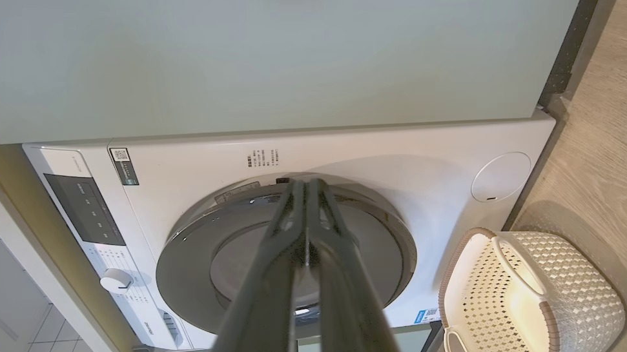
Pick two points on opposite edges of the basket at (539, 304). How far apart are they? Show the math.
Physical size ≈ 31.3 cm
Edge pixels: (439, 304), (622, 304)
Size in pixels = 622 - 439 = 183 px
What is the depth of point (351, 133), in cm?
45.3
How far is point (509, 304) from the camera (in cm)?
64.0
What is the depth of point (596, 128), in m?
0.457
